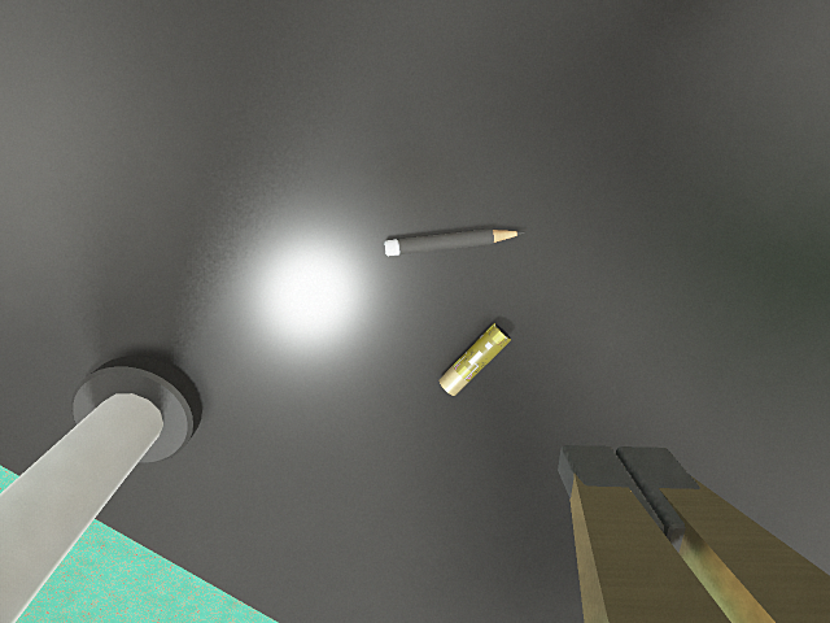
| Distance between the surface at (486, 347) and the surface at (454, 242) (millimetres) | 85 |
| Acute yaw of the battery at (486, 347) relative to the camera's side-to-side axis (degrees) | 49 |
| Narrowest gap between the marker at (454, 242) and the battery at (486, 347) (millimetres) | 63 |
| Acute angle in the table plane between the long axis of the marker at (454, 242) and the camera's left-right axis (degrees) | 6 |
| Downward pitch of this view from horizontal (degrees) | 68 |
